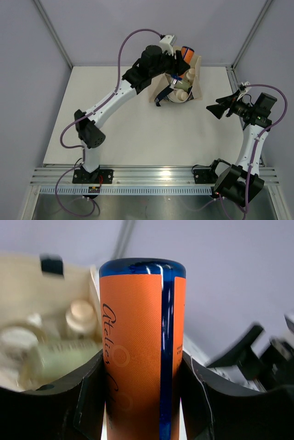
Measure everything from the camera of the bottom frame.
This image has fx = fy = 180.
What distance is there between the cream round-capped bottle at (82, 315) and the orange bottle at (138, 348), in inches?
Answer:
13.0in.
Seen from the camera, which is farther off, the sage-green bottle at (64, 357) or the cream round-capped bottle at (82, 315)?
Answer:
The cream round-capped bottle.
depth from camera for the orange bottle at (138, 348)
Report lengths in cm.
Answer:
9.3cm.
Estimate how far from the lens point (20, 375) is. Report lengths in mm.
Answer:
321mm.
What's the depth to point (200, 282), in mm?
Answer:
606mm.
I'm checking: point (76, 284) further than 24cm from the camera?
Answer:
Yes.
